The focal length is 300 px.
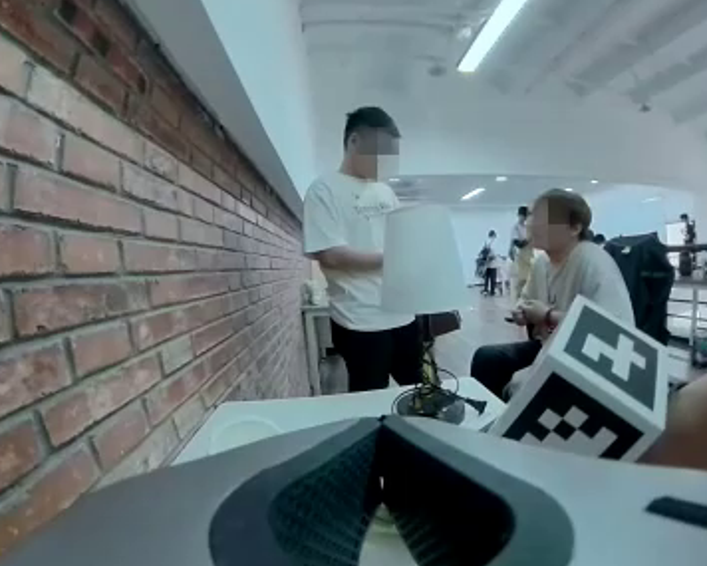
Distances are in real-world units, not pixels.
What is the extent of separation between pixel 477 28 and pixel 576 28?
1.39 m

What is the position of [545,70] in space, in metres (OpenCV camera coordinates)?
(2.227, -2.561, 2.680)

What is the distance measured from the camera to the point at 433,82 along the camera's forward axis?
115.13 inches

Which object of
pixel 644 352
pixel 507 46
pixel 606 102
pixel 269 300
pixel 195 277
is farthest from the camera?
pixel 606 102

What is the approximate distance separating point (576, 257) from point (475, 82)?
10.478 ft

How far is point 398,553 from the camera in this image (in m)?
0.24

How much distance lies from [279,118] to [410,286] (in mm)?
789

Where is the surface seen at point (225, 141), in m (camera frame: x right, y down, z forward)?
(-0.370, -0.399, 0.782)

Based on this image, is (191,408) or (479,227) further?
(479,227)

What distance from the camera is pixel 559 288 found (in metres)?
1.00

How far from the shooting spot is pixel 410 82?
9.231ft

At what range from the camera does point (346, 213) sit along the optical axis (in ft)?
3.19

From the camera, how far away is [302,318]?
84.89 inches

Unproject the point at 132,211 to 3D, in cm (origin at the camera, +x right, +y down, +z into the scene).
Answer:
(-33.3, -10.5, 39.4)

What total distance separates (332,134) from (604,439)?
357.2cm

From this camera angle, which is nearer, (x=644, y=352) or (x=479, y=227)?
(x=644, y=352)

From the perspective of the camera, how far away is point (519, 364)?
3.884 ft

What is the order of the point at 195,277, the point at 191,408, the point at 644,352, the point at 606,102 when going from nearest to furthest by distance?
the point at 644,352 → the point at 191,408 → the point at 195,277 → the point at 606,102

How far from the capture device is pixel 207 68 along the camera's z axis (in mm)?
451

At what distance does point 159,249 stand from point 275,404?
15.30 inches

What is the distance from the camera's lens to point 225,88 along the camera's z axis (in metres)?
0.52

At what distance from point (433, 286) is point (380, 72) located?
3.08 metres

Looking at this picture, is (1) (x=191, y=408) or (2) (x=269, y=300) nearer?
(1) (x=191, y=408)
